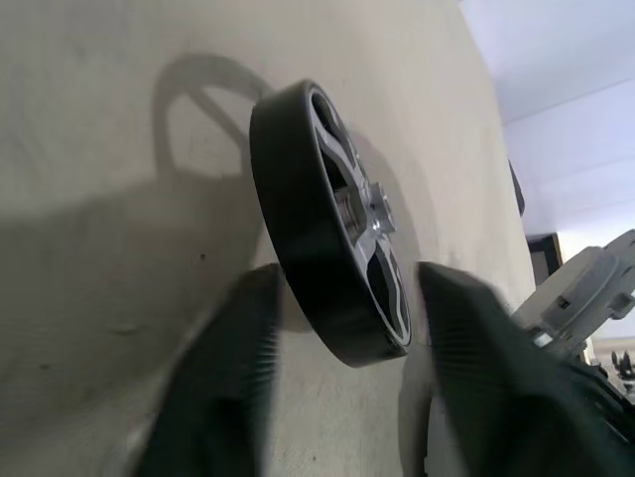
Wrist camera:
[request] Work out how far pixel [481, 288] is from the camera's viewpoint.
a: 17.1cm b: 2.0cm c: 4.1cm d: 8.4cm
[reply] d
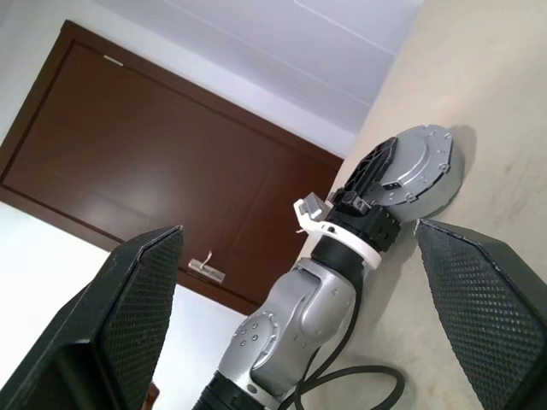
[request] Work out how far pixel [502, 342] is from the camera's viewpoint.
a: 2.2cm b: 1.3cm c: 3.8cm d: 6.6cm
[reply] d
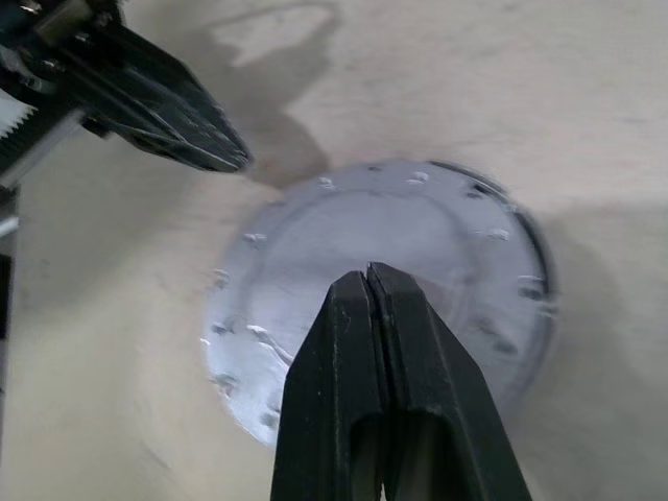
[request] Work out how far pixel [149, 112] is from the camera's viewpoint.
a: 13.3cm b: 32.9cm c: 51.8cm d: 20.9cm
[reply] a
